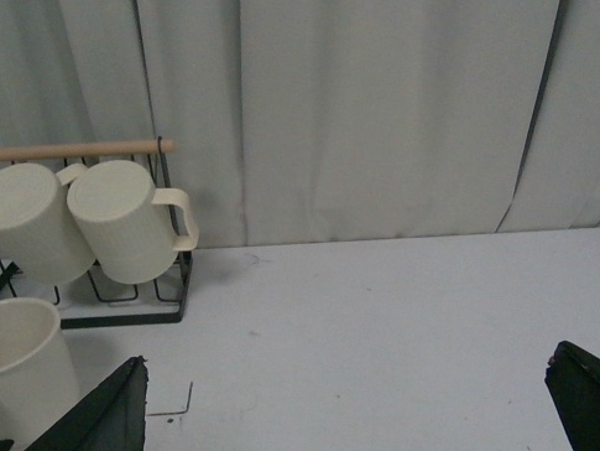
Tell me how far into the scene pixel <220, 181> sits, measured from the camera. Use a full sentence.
The scene depth at pixel <220, 181> is 577 millimetres.
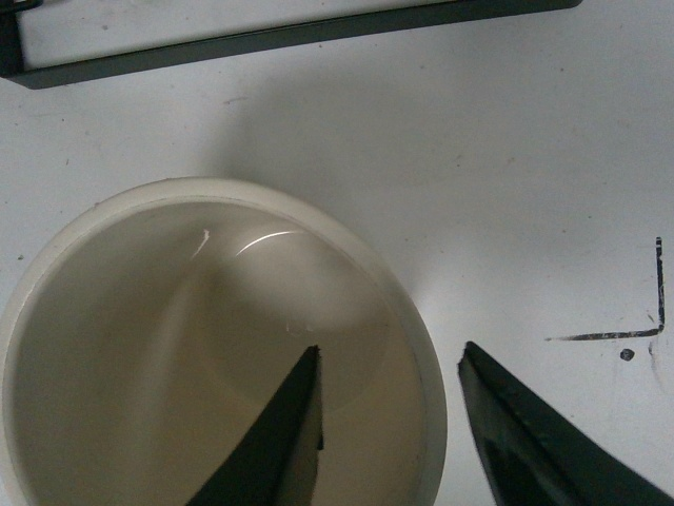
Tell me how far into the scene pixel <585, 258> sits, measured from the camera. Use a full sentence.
The scene depth at pixel <585, 258> is 153 millimetres.
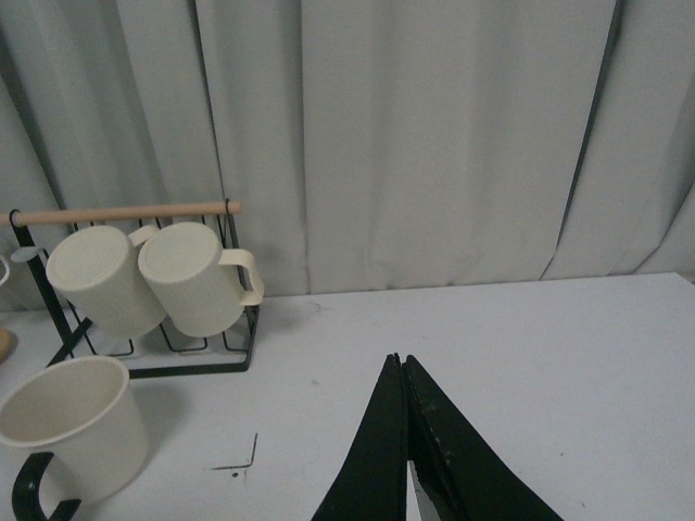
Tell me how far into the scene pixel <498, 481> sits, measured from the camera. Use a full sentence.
The scene depth at pixel <498, 481> is 63 millimetres.
